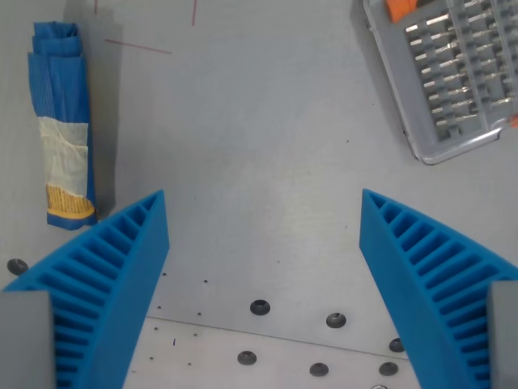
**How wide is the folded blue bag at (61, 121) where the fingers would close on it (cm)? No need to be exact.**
3

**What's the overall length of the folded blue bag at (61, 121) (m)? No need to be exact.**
0.15

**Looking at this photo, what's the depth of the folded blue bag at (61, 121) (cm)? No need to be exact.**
33

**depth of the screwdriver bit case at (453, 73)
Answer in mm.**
331

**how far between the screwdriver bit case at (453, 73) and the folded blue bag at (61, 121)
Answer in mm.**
264

